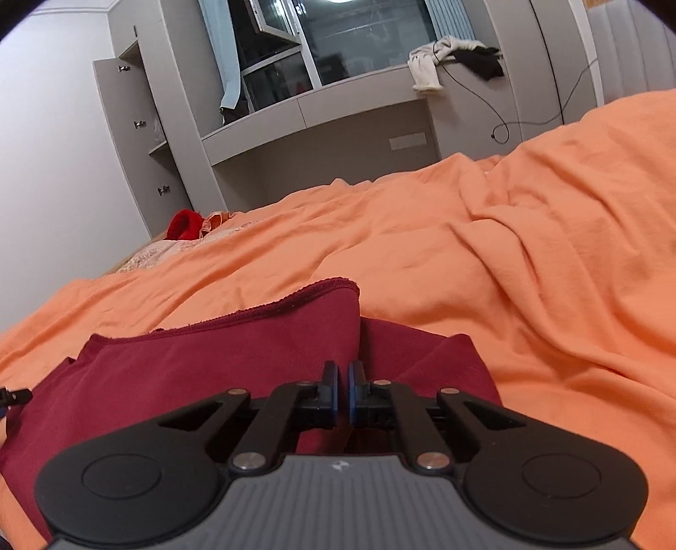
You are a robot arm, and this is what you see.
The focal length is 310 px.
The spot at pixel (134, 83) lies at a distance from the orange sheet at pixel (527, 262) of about 9 feet.
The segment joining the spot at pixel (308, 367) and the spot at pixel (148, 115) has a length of 8 feet.
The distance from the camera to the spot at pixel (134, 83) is 5 feet.
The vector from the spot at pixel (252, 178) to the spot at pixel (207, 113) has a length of 2 feet.
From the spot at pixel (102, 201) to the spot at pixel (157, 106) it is 2 feet.
